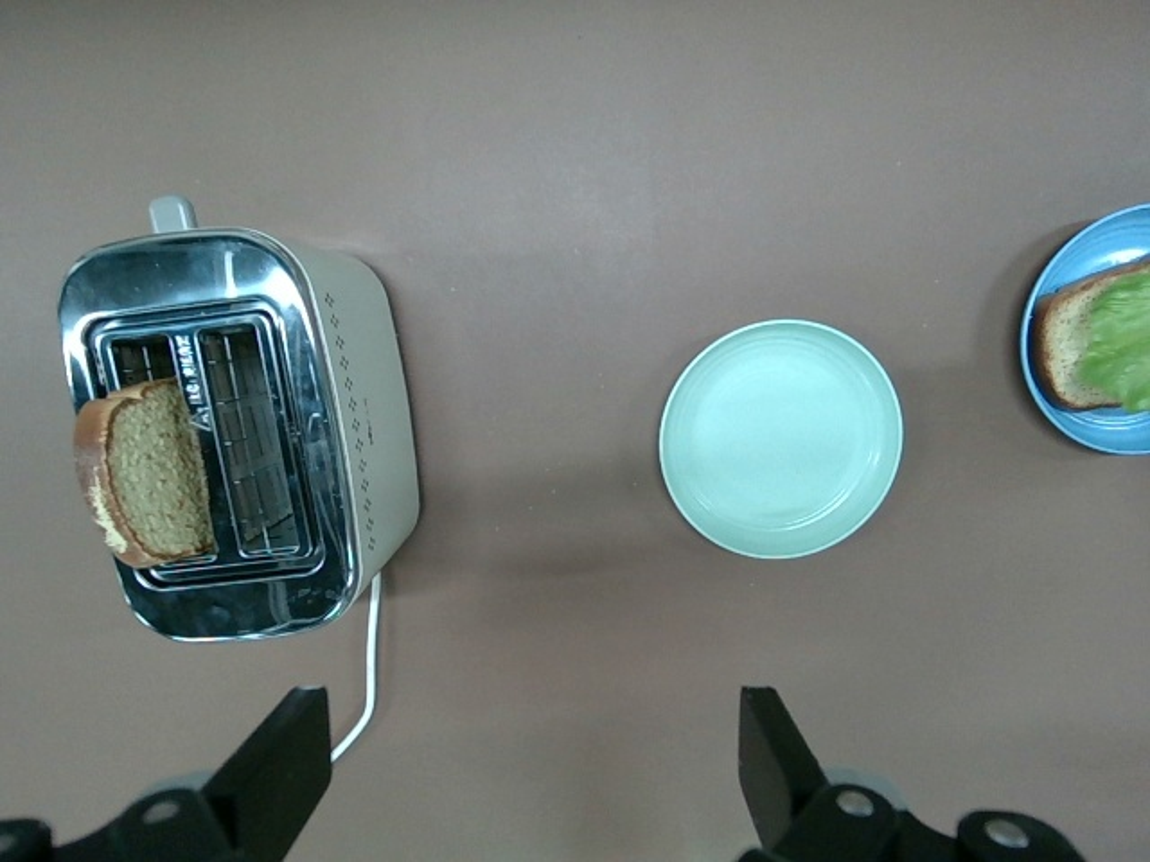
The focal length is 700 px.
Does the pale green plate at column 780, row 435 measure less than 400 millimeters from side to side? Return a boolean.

true

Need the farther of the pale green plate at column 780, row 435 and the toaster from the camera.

That's the pale green plate.

